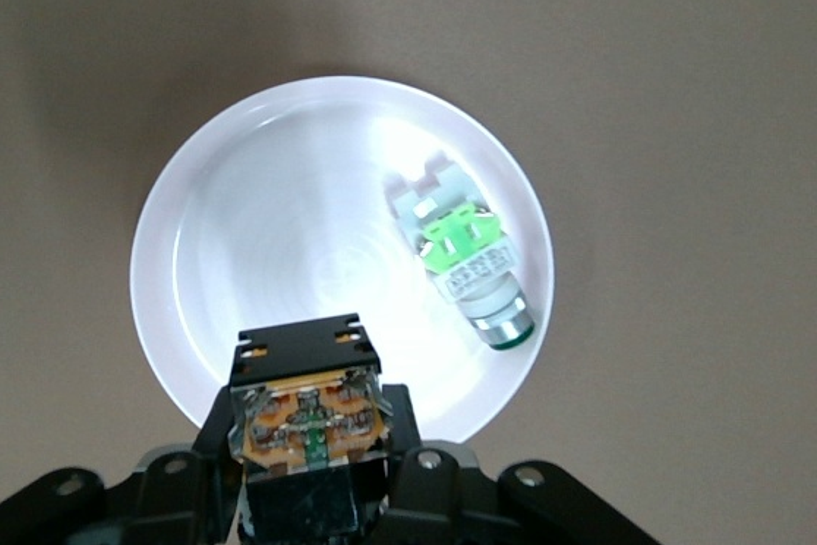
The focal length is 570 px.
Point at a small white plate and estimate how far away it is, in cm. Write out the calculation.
Location: (268, 227)
Opposite edges: (135, 243), (552, 267)
Apparent size = √((552 − 135)² + (267 − 243)²) = 418 px
Real size ≈ 18.0 cm
Depth = focal length × real size ÷ apparent size = 570 × 18.0 ÷ 418 = 24.5 cm
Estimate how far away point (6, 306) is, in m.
0.26
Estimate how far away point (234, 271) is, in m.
0.26
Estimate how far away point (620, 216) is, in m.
0.26
